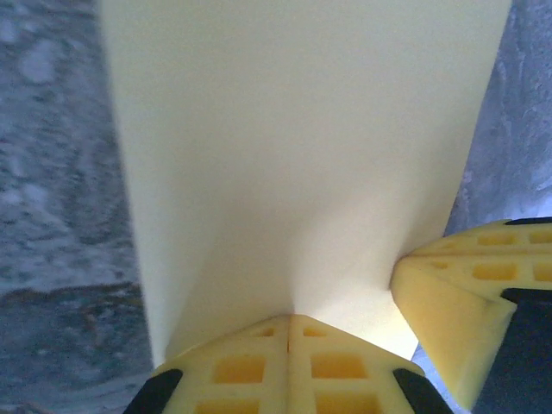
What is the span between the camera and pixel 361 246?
94 mm

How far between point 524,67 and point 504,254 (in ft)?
0.18

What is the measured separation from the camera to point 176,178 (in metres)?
0.06

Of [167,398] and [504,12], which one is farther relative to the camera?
[504,12]

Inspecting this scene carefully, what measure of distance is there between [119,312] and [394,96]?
0.241 feet

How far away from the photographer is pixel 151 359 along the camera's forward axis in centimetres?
7.4

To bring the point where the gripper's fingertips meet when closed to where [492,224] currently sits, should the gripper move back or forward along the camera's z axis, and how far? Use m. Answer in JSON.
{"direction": "forward", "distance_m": 0.019}

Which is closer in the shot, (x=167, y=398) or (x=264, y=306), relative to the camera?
(x=167, y=398)

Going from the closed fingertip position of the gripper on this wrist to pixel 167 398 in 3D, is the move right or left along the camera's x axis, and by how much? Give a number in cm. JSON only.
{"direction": "left", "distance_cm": 2.0}

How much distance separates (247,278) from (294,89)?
0.04 metres

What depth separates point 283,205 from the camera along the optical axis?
2.88 inches

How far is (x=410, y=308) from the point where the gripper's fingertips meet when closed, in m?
0.04

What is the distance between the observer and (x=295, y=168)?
70 mm

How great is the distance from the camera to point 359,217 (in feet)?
0.29

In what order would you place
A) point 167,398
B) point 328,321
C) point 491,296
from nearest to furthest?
point 167,398, point 491,296, point 328,321

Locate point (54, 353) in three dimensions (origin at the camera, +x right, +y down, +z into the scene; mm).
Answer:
(-41, 27, 62)

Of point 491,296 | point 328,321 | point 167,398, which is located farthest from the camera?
point 328,321

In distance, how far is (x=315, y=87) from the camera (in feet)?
0.21

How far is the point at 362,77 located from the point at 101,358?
78 millimetres

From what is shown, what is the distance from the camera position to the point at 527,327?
0.07 m

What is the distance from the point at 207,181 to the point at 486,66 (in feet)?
0.26

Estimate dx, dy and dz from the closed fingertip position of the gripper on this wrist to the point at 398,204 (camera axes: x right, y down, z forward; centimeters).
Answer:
(3.1, -3.6, 0.1)

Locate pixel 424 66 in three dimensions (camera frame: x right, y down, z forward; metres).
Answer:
(0.033, -0.032, 0.077)

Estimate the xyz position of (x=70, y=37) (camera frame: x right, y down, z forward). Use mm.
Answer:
(-27, -22, 43)

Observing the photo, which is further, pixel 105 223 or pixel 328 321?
pixel 328 321

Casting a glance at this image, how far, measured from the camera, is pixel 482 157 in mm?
106

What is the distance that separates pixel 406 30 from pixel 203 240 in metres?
0.06
